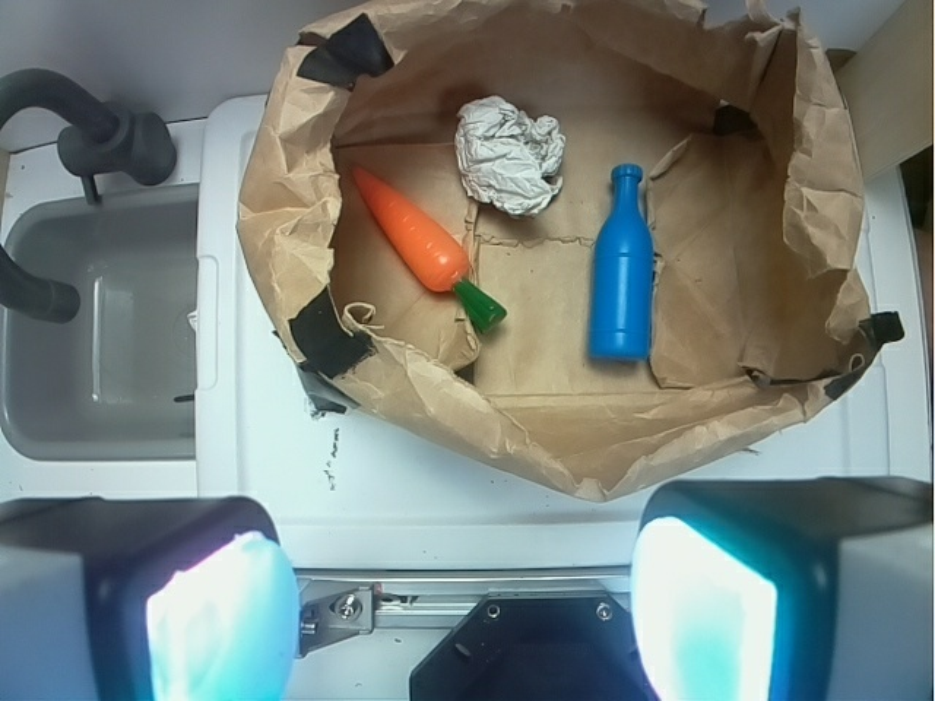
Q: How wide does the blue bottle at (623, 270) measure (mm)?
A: 31
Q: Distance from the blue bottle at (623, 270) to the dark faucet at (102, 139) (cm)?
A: 31.8
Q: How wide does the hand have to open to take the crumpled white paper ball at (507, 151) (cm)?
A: 5.8
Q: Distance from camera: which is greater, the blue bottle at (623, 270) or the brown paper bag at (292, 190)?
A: blue bottle
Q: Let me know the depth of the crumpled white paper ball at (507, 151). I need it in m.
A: 0.247
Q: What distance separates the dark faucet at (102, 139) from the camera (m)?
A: 0.278
